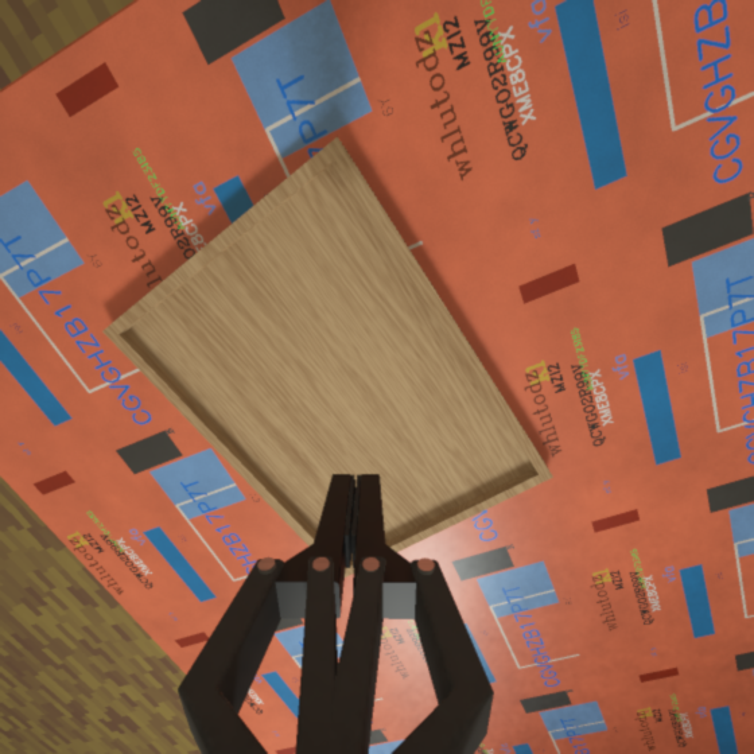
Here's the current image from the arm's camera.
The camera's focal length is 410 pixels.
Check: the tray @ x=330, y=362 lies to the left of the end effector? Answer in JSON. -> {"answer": true}
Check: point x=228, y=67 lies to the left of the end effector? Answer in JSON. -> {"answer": true}
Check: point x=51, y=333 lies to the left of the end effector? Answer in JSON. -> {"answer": true}
